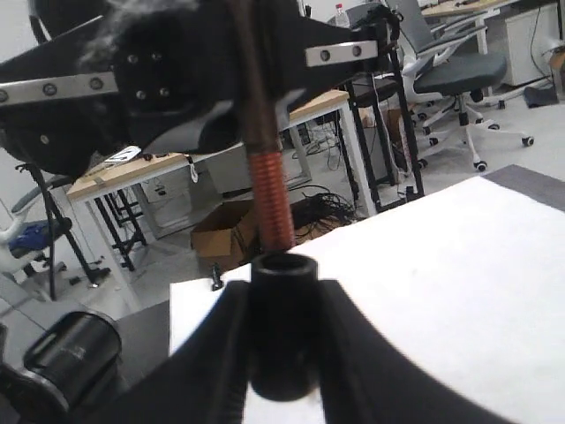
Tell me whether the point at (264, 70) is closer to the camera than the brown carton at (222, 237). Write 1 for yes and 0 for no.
1

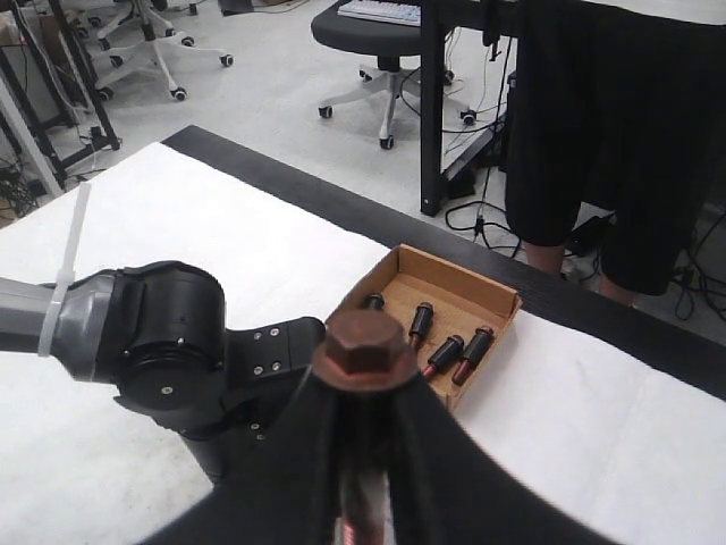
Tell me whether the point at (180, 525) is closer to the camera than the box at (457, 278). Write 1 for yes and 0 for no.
1

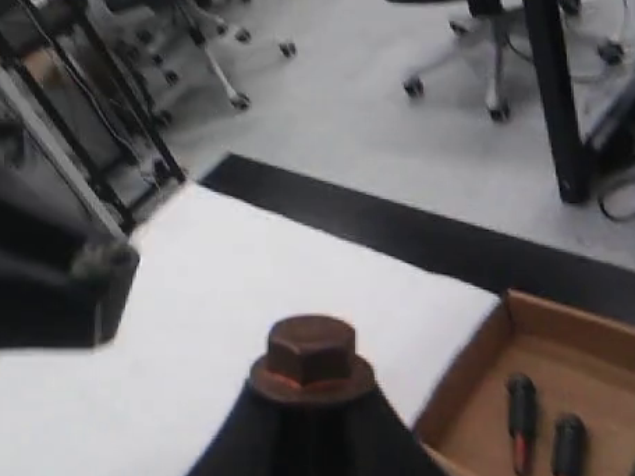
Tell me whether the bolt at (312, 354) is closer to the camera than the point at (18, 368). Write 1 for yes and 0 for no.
1

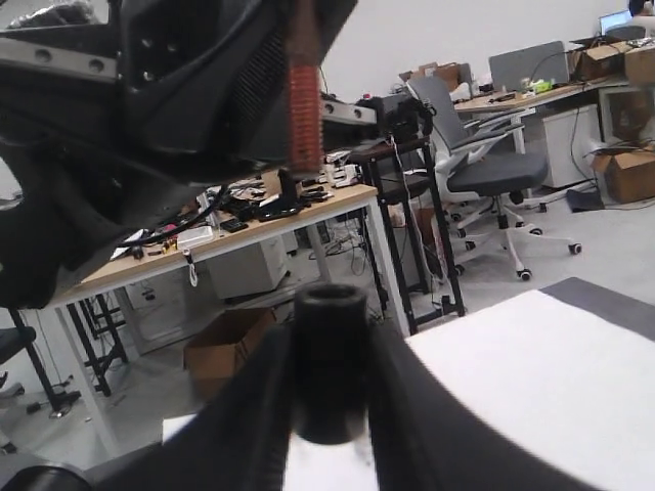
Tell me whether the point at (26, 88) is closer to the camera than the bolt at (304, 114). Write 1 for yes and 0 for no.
0

